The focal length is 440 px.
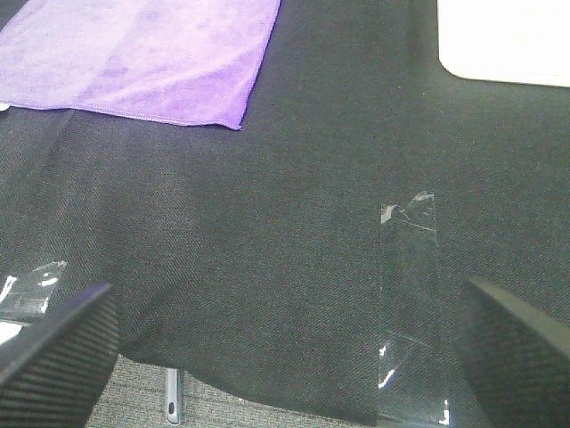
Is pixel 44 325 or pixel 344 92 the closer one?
pixel 44 325

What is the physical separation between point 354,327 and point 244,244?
0.356ft

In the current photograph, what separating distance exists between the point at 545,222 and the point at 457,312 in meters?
0.11

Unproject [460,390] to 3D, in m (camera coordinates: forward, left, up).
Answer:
(0.299, -0.117, -0.128)

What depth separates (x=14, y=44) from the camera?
51.8 cm

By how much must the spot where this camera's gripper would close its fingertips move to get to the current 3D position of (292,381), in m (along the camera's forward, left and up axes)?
(0.186, -0.005, -0.093)

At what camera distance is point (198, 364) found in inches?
12.37

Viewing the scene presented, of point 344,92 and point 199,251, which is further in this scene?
point 344,92

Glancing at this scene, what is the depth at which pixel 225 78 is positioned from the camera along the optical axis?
476 mm

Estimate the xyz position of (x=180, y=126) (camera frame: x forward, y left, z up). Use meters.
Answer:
(0.440, 0.103, 0.071)

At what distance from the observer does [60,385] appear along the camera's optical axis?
0.300ft

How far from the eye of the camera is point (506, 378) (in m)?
0.10

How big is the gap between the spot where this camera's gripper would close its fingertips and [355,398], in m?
0.21

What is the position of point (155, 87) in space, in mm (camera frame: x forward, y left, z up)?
(471, 137, 116)

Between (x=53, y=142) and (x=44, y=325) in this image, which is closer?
(x=44, y=325)

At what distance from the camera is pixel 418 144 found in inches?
16.41

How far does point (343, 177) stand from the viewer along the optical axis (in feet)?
1.31

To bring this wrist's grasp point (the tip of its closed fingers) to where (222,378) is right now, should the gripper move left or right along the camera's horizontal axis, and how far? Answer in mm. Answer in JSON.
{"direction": "left", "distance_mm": 44}

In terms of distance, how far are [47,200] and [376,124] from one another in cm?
30.8

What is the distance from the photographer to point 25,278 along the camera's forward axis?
0.35m

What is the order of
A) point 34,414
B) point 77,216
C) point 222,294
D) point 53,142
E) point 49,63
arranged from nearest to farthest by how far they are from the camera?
point 34,414, point 222,294, point 77,216, point 53,142, point 49,63

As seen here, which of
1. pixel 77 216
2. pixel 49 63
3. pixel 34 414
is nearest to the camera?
pixel 34 414

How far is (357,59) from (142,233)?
290 millimetres

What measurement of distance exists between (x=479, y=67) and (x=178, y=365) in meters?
0.41

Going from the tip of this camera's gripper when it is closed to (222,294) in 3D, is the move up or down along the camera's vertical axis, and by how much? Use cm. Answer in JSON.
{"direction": "down", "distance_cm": 4.2}

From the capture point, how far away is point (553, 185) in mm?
386

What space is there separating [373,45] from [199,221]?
11.05 inches
